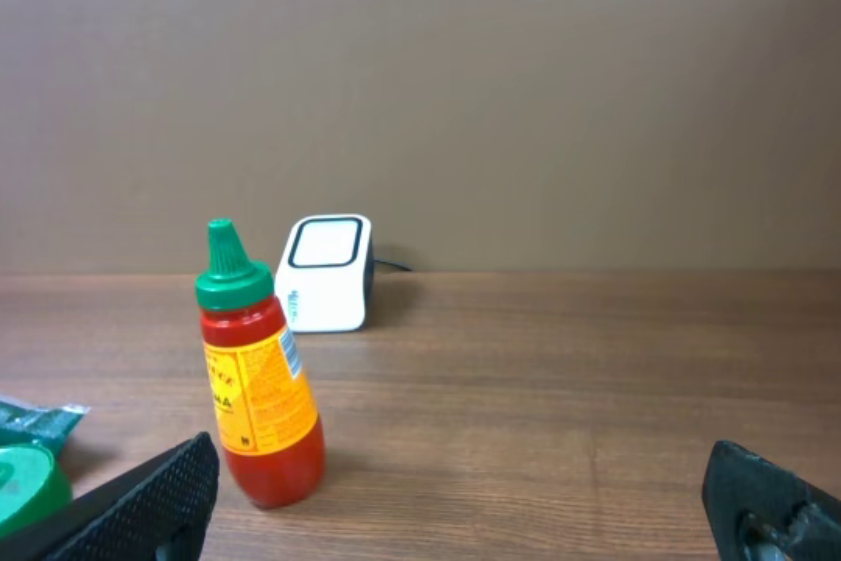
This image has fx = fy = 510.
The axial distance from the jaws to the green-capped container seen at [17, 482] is 4.1 inches.
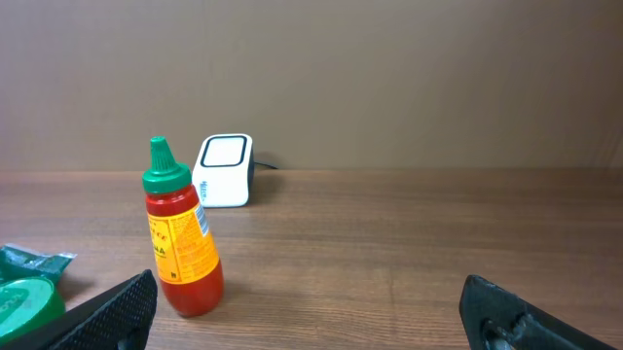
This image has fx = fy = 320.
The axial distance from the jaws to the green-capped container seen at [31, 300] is 4.1 inches.
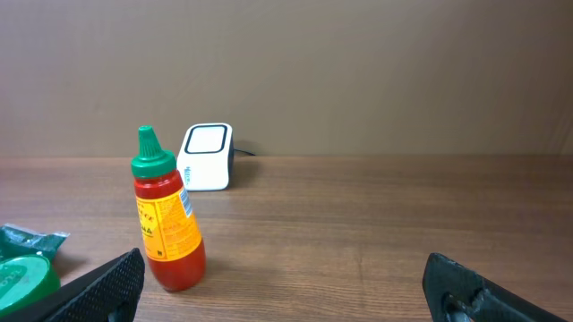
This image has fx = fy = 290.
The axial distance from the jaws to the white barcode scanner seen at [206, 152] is 15.8 inches.
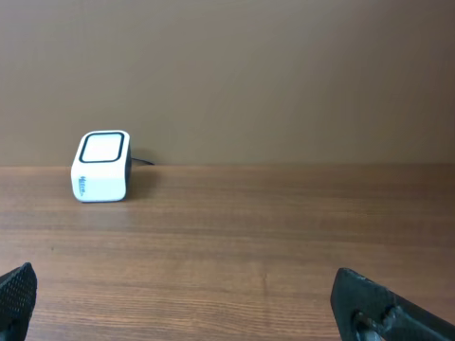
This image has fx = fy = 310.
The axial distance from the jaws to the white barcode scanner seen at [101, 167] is 15.3 inches.
